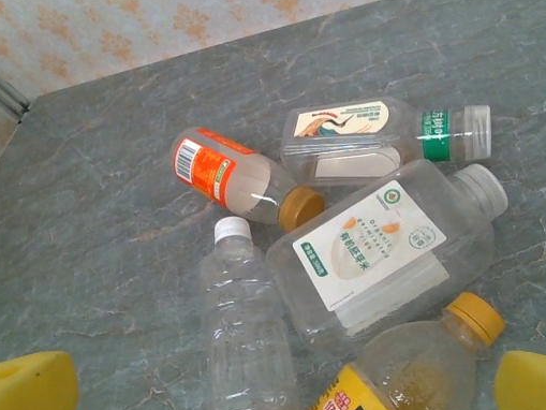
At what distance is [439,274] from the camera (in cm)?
25.7

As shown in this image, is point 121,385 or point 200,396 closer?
point 200,396

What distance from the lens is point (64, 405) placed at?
9.0 centimetres

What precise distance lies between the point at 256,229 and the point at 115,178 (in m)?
0.234

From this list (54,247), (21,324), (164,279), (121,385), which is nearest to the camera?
(121,385)

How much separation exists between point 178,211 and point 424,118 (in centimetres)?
26.1

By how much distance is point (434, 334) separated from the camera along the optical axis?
23.2 centimetres

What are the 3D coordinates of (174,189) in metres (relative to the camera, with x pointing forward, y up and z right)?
(0.468, 0.017, -0.109)

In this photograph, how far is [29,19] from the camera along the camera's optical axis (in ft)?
2.115

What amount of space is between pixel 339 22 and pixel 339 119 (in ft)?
0.776

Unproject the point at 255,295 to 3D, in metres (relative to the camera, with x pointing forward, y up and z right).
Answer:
(0.289, -0.063, -0.012)

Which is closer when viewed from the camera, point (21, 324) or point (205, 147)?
point (205, 147)

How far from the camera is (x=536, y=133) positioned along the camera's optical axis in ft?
1.066

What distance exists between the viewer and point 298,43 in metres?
0.522

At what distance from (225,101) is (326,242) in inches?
11.49

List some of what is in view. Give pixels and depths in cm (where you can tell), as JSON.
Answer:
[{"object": "bare clear bottle", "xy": [248, 346]}, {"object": "square white-labelled bottle", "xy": [382, 249], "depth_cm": 27.0}]

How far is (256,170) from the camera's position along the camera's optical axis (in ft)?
1.177

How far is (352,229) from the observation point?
286 mm
